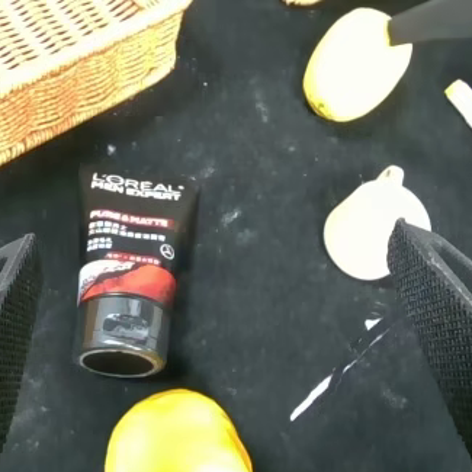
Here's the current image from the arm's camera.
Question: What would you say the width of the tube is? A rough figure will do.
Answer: 52 millimetres

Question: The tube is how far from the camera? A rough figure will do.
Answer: 276 millimetres

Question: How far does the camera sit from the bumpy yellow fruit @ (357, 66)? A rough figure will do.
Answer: 306 millimetres

